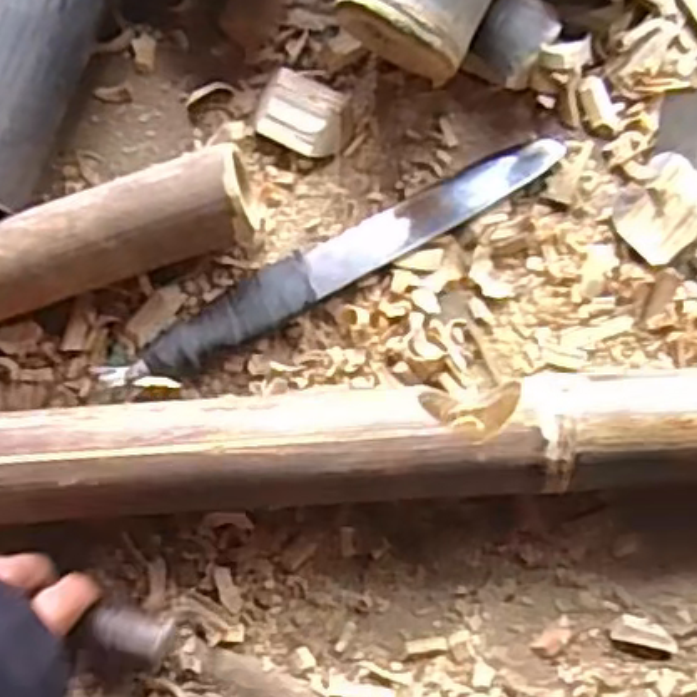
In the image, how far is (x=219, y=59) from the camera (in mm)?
568

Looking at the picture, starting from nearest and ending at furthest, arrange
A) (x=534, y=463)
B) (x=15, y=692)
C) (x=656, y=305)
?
(x=15, y=692) < (x=534, y=463) < (x=656, y=305)

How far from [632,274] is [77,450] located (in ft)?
1.014

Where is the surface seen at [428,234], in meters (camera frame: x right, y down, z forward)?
(0.044, -0.063, 0.542)

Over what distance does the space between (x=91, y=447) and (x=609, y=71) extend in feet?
1.138

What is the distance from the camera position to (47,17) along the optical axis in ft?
1.691

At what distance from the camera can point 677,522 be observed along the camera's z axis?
52.2cm

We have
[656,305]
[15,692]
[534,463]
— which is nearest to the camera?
[15,692]

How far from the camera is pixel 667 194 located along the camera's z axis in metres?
0.531

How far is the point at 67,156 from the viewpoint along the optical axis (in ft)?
1.882

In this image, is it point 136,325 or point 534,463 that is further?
point 136,325

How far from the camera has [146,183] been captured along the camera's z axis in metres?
0.510

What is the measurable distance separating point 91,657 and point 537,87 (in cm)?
40.5

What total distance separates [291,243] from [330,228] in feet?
0.077

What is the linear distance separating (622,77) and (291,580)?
33.3 cm

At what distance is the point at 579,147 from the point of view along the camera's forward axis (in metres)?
0.545

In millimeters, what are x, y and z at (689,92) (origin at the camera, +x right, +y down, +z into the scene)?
(185, -139, 539)

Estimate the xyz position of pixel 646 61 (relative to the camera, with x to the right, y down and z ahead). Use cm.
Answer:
(16.2, -15.7, 54.1)

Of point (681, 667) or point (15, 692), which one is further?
point (681, 667)

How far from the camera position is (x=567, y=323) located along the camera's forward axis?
0.538 m

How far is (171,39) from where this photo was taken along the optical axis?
1.880 ft

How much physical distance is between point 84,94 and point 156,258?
0.123m
